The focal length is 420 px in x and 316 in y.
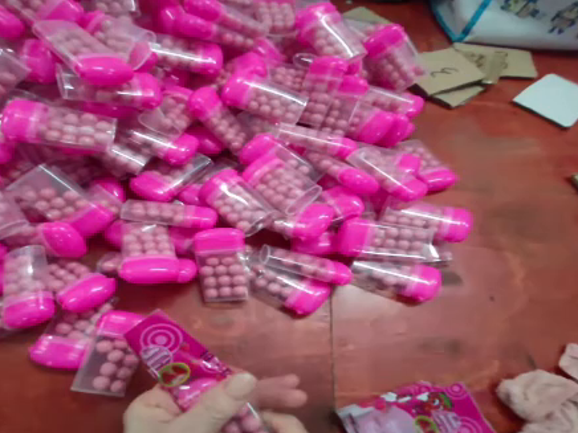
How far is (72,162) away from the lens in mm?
329

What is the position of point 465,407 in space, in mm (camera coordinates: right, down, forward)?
(117, 171, 277)

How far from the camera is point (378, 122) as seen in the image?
396 mm

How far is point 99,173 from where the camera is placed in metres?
0.337

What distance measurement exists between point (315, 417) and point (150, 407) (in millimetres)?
123

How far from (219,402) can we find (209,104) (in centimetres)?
28.2

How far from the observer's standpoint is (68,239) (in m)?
0.275

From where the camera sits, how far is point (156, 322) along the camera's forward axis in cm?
21.8

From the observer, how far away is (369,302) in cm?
33.1

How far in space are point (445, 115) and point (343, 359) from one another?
13.86 inches

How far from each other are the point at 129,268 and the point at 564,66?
0.591 meters

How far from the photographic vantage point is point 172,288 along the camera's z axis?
310 millimetres

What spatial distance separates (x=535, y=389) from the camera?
0.293 meters

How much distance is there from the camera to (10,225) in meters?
0.266

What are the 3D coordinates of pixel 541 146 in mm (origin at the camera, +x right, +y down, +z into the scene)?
(257, -93, 479)

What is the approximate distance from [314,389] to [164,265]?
0.511 feet

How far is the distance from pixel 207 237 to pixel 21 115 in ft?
0.533

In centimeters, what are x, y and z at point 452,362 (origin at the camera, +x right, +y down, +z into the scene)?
(12.0, 14.5, 31.0)
